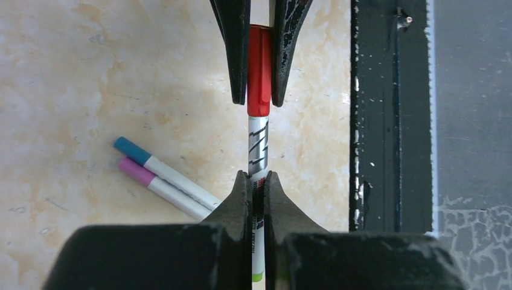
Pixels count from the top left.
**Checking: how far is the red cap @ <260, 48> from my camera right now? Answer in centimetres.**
11.1 centimetres

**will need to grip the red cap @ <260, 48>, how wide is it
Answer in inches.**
0.4 inches

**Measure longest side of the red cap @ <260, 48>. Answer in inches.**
1.5 inches

